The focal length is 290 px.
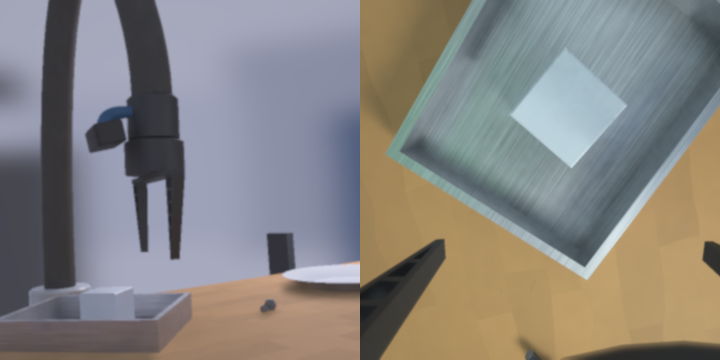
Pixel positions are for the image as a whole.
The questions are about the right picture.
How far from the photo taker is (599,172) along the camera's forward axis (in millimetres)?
191

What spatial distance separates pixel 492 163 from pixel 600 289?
0.119 metres

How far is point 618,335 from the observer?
218 millimetres

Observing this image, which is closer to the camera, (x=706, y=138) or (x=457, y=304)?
(x=706, y=138)

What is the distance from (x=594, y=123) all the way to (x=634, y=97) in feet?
0.180

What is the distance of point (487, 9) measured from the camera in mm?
158

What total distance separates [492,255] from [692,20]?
196 mm

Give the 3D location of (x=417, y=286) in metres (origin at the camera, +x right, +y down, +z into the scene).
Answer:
(-0.041, 0.035, 0.097)

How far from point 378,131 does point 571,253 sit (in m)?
0.147

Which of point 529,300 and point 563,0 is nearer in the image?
point 563,0

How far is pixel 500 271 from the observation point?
20.8 centimetres

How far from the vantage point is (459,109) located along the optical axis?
0.184 m

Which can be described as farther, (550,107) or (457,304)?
(457,304)

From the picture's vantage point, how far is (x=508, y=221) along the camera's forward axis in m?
0.171

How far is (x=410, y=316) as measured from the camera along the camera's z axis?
0.705ft

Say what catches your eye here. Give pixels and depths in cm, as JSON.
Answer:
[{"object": "cube", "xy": [568, 108], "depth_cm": 14.3}, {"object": "tray", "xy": [630, 159], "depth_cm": 19.0}]

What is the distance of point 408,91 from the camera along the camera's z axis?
0.185 m

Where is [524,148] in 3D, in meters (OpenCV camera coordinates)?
(-0.010, -0.020, 0.188)
